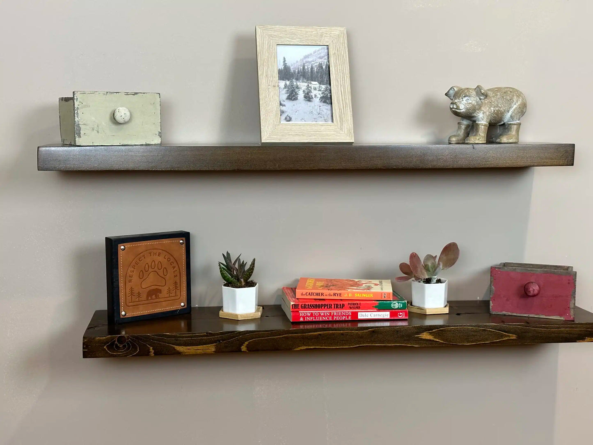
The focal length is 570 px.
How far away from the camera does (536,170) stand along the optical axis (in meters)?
1.45

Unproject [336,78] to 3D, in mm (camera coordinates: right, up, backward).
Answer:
(90, 326, -1302)

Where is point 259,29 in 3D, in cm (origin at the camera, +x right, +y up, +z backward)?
(-8, 43, -128)

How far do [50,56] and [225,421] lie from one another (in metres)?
0.96

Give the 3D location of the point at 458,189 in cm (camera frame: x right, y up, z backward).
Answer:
(41, 8, -144)

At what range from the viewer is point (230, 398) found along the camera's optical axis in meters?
1.42

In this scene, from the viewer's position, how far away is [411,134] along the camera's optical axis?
1.41 m

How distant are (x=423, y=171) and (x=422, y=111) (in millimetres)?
148

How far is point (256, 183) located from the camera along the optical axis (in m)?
1.38

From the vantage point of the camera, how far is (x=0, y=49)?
1.28 meters

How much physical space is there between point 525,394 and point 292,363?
622 mm

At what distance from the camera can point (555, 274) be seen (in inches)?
52.2

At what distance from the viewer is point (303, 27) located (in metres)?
1.30

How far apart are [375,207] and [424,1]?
0.51 metres

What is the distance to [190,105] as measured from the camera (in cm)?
134

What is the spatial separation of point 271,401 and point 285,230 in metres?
0.43

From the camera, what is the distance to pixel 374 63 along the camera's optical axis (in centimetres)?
138

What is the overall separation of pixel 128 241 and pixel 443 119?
0.80 m
